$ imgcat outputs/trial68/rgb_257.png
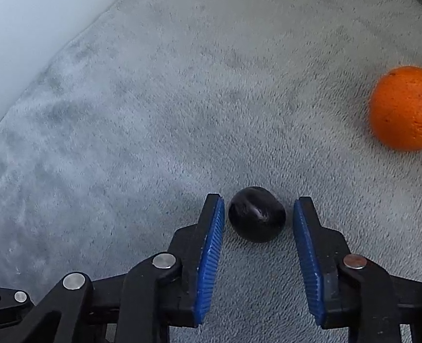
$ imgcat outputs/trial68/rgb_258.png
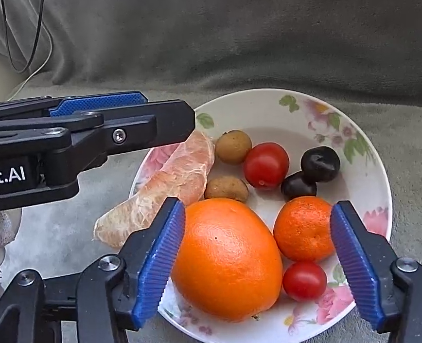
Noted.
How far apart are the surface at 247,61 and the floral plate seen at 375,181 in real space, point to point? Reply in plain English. The surface at 247,61 and the floral plate seen at 375,181 are 6.1 inches apart.
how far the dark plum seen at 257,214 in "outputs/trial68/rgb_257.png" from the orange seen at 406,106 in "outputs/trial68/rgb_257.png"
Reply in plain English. The distance from the dark plum seen at 257,214 in "outputs/trial68/rgb_257.png" to the orange seen at 406,106 in "outputs/trial68/rgb_257.png" is 2.9 inches.
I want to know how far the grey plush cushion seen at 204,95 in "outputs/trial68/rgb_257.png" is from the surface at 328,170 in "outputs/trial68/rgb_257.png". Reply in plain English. The actual distance between the grey plush cushion seen at 204,95 in "outputs/trial68/rgb_257.png" and the surface at 328,170 in "outputs/trial68/rgb_257.png" is close to 3.0 inches.
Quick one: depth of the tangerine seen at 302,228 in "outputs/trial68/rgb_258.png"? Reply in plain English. Relative to the camera, the tangerine seen at 302,228 in "outputs/trial68/rgb_258.png" sits at a depth of 6.3 inches.
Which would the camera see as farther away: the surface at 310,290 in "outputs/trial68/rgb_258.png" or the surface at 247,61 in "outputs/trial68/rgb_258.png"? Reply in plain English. Depth comparison of the surface at 310,290 in "outputs/trial68/rgb_258.png" and the surface at 247,61 in "outputs/trial68/rgb_258.png": the farther is the surface at 247,61 in "outputs/trial68/rgb_258.png".
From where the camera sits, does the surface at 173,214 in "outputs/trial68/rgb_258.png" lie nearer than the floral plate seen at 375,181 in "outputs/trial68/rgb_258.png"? yes
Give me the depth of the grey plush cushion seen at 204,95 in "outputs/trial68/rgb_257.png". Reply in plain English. The depth of the grey plush cushion seen at 204,95 in "outputs/trial68/rgb_257.png" is 6.1 inches.
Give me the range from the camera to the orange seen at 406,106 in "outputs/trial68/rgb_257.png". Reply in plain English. Along the camera's viewing axis, the orange seen at 406,106 in "outputs/trial68/rgb_257.png" is 3.7 inches out.
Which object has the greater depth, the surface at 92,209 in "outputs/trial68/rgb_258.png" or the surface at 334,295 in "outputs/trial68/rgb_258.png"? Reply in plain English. Looking at the surface at 92,209 in "outputs/trial68/rgb_258.png" and the surface at 334,295 in "outputs/trial68/rgb_258.png", the one further back is the surface at 92,209 in "outputs/trial68/rgb_258.png".
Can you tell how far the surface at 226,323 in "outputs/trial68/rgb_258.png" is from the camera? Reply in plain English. From where the picture was taken, the surface at 226,323 in "outputs/trial68/rgb_258.png" is about 6.6 inches away.
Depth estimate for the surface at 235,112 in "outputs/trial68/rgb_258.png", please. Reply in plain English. The surface at 235,112 in "outputs/trial68/rgb_258.png" is at a depth of 8.7 inches.
